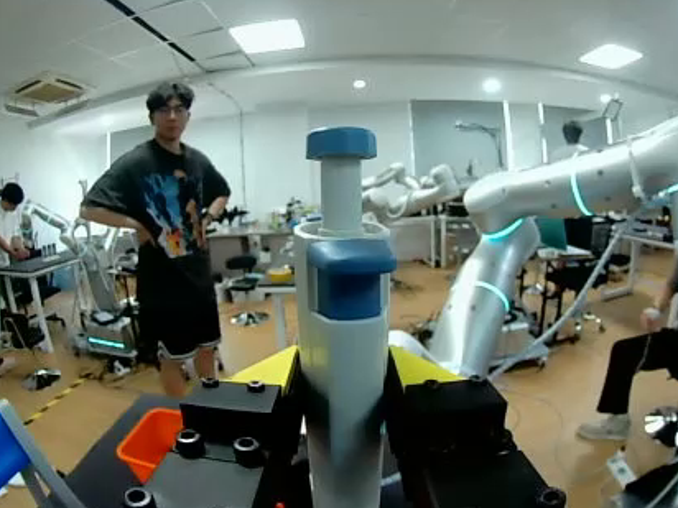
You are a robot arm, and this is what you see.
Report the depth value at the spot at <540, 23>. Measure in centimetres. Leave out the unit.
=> 222.1
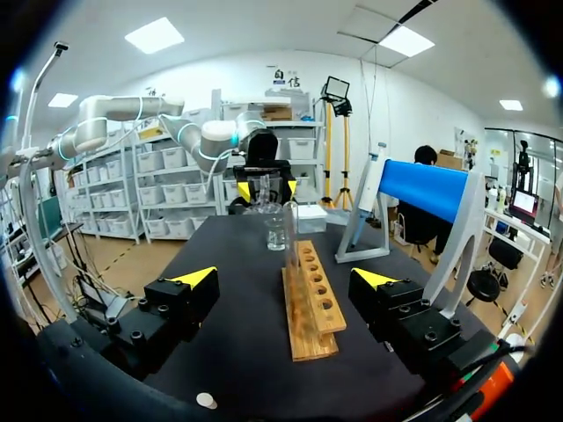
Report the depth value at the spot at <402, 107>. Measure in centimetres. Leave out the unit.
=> 231.5
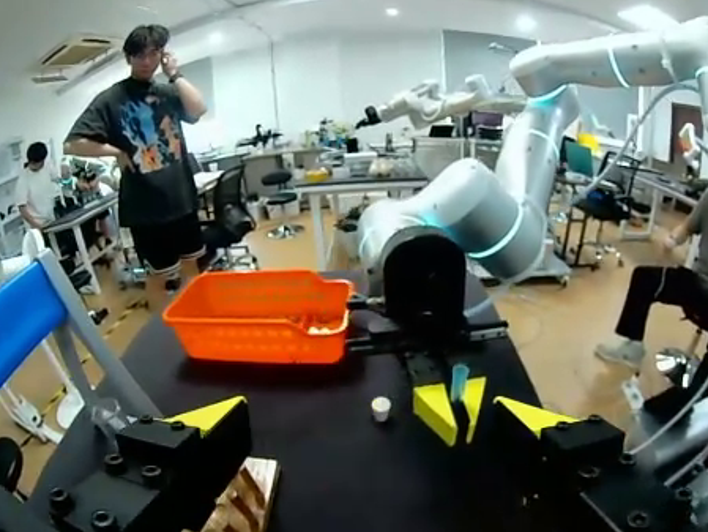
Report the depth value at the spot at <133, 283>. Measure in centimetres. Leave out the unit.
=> 257.1
